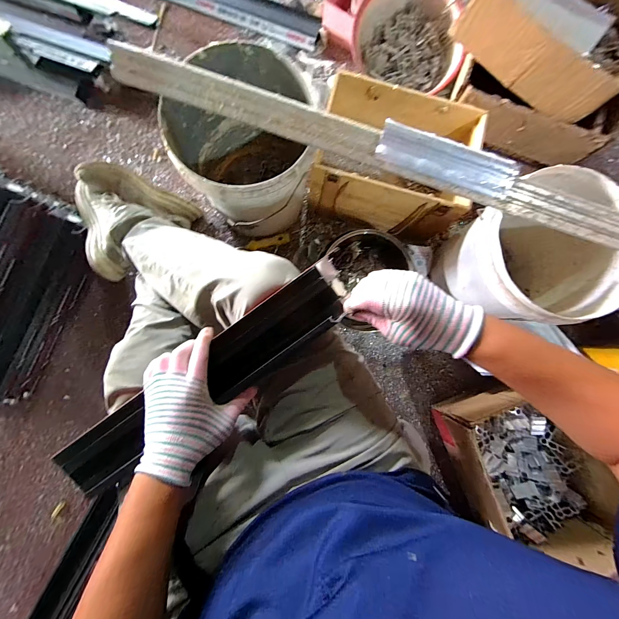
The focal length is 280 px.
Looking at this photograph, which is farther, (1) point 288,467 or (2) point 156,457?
(1) point 288,467

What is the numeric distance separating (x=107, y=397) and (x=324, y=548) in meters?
0.393

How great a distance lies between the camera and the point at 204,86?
0.484 meters

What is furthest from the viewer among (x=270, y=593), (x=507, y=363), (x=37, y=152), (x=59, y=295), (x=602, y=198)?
(x=37, y=152)

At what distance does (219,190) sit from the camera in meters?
0.517

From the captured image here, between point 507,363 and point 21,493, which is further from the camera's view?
point 21,493

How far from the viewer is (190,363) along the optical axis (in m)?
0.358

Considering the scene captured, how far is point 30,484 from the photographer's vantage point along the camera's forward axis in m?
0.760

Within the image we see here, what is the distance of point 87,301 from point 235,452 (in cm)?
68.5

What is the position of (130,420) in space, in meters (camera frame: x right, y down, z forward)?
(-0.269, 0.167, 0.422)

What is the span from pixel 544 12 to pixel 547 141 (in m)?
0.282

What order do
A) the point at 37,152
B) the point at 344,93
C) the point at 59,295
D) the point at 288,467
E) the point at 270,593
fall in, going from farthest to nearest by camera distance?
the point at 37,152
the point at 59,295
the point at 344,93
the point at 288,467
the point at 270,593

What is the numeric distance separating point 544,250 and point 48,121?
1.463 metres

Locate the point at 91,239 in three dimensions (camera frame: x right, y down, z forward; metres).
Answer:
(-0.508, -0.164, 0.653)

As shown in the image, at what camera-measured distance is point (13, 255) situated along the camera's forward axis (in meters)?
0.684

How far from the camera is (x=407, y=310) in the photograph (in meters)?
0.299

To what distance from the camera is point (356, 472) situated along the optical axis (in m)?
0.352

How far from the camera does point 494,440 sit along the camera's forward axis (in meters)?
0.724

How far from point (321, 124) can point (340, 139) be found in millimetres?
39

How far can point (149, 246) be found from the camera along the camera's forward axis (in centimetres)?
58.3

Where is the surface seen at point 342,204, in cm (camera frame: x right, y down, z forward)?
(8.9, -27.9, 74.9)

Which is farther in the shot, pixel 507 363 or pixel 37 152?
pixel 37 152

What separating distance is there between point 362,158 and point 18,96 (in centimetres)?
108.1
